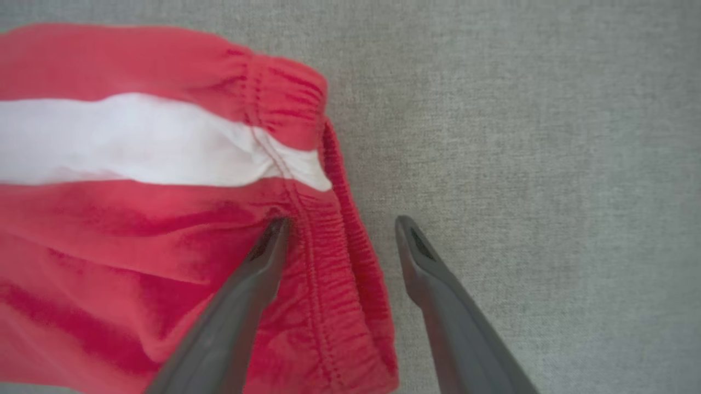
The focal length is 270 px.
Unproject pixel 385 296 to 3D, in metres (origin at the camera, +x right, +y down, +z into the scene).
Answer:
(0.015, 0.034, 0.114)

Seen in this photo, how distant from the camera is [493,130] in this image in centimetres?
10.3

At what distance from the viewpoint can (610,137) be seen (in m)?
0.101

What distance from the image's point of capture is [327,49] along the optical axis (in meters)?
0.104

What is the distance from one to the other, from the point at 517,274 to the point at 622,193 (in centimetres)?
5.3

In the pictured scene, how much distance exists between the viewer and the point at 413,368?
123mm

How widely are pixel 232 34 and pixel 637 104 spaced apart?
165 mm

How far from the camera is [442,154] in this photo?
0.106 m

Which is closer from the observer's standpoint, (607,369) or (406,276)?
(406,276)

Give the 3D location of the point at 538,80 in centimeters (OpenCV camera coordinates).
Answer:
(7.2, -5.3, 10.0)

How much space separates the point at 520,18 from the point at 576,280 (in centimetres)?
10.8

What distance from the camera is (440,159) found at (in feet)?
0.349

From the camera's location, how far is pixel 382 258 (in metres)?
0.113

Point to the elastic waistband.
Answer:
(339, 273)

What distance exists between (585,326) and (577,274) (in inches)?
1.01

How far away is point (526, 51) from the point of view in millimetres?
99
